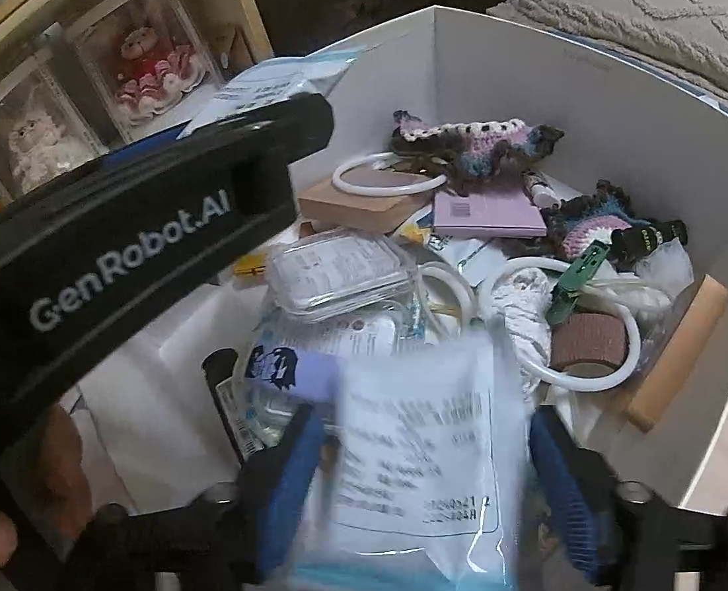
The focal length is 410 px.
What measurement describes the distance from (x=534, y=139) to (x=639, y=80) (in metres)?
0.08

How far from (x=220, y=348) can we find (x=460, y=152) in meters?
0.20

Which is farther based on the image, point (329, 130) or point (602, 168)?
point (602, 168)

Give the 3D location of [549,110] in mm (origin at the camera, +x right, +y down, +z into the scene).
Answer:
(124, -131, 242)

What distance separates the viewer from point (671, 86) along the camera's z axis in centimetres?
16.2

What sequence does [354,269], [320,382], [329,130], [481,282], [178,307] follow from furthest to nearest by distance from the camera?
[178,307]
[354,269]
[481,282]
[320,382]
[329,130]

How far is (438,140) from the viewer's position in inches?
10.53

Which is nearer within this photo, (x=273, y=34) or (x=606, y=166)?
(x=606, y=166)

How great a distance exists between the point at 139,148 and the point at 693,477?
198 mm

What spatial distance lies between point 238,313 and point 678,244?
11.14 inches

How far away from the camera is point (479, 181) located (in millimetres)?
263

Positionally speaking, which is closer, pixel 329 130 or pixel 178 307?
pixel 329 130

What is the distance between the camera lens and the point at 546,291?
0.640 feet

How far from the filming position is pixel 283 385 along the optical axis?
176mm

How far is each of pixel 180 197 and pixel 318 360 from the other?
0.13 m

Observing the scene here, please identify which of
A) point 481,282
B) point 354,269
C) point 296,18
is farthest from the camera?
point 296,18

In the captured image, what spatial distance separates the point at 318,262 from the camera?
23.1 cm

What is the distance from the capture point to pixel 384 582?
8.0 cm

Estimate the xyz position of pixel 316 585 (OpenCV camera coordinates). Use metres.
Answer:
(-0.015, 0.070, 0.081)

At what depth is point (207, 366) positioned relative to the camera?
23.4 centimetres

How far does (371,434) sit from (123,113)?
1.798 feet

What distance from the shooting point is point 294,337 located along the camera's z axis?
19.8 centimetres

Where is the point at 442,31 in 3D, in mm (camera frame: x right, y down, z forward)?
(52, -204, 263)
